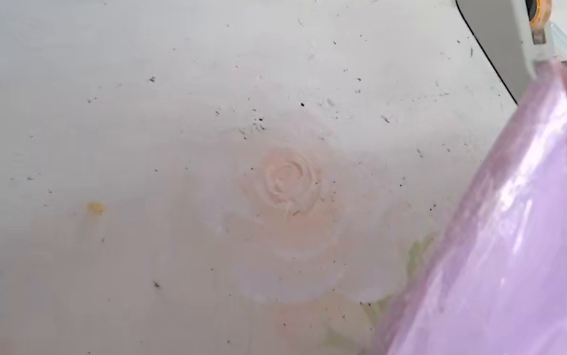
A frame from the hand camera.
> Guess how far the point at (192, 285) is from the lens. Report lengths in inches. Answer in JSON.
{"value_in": 8.9}
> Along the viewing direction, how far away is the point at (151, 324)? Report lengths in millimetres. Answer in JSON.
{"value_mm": 214}
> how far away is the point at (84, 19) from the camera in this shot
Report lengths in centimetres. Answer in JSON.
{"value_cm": 26.9}
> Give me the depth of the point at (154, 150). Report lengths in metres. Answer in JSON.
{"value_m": 0.249}
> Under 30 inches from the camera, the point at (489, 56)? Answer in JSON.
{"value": true}
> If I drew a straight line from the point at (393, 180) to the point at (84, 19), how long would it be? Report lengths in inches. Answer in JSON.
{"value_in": 7.0}
